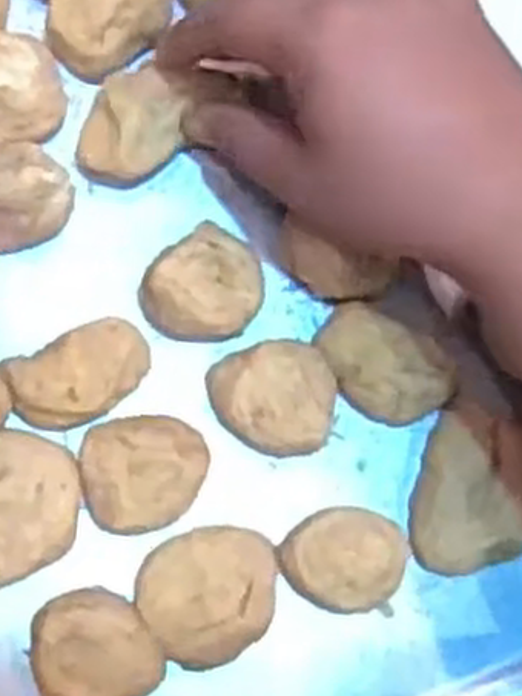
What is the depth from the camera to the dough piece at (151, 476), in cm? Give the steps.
Edge pixels: (77, 464), (210, 464)
True size across the line of sight ≈ 4.3 cm
Size in the image = 210 - 77 = 133 px
Focal length ≈ 1170 px
Distance = focal length * true size / size in the image = 1170 * 4.3 / 133 = 37.8 cm
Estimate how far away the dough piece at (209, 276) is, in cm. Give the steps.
Edge pixels: (140, 286), (264, 286)
True size across the line of sight ≈ 4.2 cm
Size in the image = 264 - 140 = 124 px
Distance = focal length * true size / size in the image = 1170 * 4.2 / 124 = 39.6 cm
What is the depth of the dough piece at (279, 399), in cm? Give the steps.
Edge pixels: (207, 392), (336, 392)
True size across the line of sight ≈ 4.3 cm
Size in the image = 336 - 207 = 129 px
Distance = focal length * true size / size in the image = 1170 * 4.3 / 129 = 39.0 cm
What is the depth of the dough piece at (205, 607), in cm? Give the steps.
Edge pixels: (134, 598), (275, 598)
True size across the line of sight ≈ 4.5 cm
Size in the image = 275 - 134 = 141 px
Distance = focal length * true size / size in the image = 1170 * 4.5 / 141 = 37.3 cm
